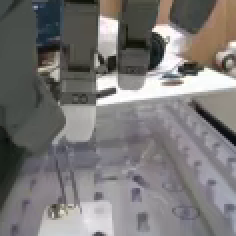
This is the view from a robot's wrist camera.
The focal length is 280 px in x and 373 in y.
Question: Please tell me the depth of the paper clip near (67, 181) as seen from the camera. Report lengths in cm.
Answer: 20.8 centimetres

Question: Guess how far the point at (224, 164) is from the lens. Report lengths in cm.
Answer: 21.3 centimetres

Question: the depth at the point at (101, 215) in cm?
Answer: 15.7 centimetres

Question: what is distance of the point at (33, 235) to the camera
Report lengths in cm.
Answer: 15.7 centimetres

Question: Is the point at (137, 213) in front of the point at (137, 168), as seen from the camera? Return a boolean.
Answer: true

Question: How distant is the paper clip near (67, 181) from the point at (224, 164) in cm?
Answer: 11.7 centimetres

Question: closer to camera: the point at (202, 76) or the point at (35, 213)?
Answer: the point at (35, 213)

